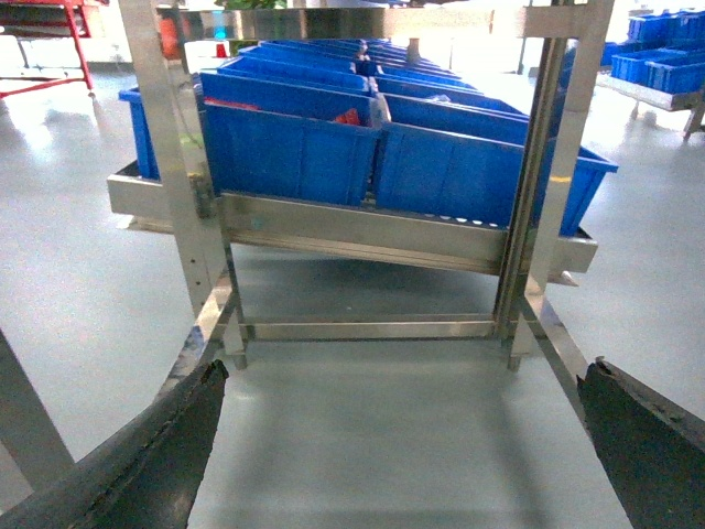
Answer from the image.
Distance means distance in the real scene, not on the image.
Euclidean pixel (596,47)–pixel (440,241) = 0.422 m
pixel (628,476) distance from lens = 0.084 m
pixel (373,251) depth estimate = 0.915 m
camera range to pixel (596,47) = 0.616 m
